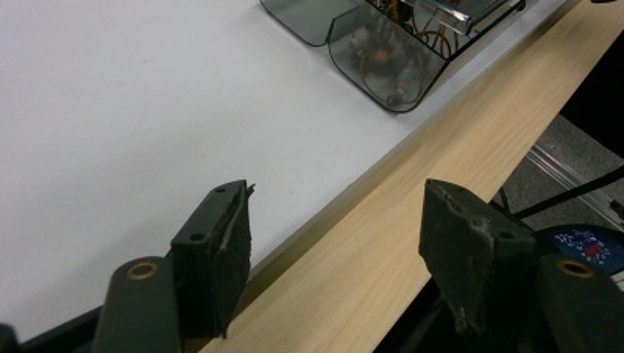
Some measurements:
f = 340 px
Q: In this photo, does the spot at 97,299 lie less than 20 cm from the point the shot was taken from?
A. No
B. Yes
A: B.
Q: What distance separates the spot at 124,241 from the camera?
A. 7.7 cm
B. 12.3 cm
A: B.
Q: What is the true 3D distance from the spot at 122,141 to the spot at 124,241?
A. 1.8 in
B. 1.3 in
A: A.
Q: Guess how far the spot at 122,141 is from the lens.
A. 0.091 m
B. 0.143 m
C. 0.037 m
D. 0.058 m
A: B.
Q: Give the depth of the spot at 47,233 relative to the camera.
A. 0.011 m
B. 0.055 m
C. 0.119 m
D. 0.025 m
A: C.
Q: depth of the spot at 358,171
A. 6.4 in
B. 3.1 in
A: A.
